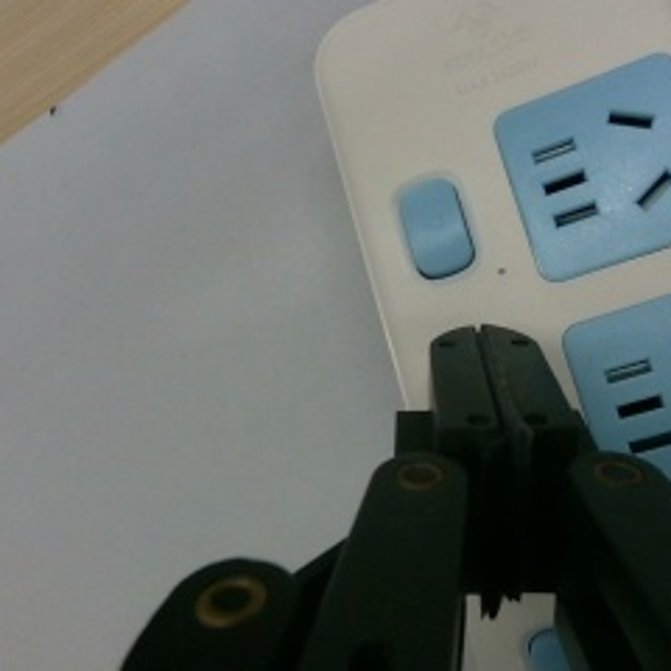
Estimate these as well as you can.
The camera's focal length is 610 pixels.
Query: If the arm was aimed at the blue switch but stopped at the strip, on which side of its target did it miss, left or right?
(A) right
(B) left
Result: (A) right
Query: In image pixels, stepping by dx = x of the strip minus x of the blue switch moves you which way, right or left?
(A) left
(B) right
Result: (B) right
